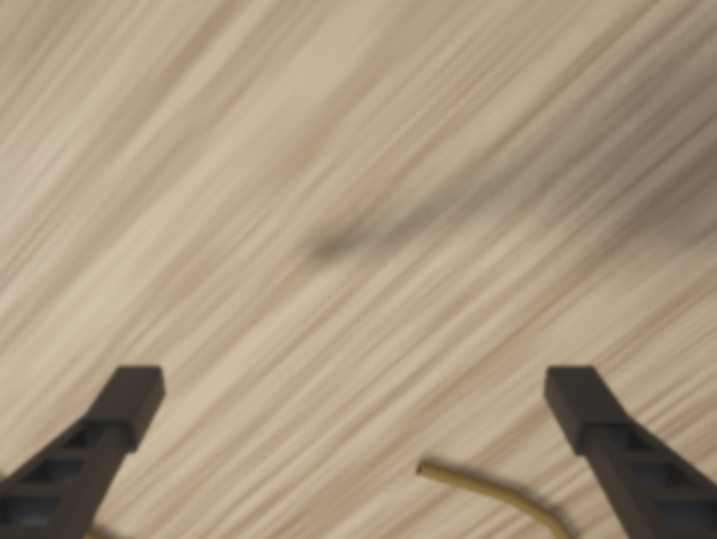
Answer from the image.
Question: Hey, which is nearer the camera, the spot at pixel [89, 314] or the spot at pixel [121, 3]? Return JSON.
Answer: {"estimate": "spot at pixel [121, 3]"}

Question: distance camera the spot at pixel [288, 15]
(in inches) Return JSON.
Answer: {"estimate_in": 6.2}

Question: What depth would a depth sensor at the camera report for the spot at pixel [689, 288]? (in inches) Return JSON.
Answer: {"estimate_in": 7.4}

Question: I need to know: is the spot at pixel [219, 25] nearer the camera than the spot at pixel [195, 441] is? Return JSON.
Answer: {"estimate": true}

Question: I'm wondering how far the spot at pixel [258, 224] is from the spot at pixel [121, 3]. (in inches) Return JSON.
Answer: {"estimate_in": 2.6}

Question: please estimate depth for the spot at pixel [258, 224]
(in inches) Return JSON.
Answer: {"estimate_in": 6.9}

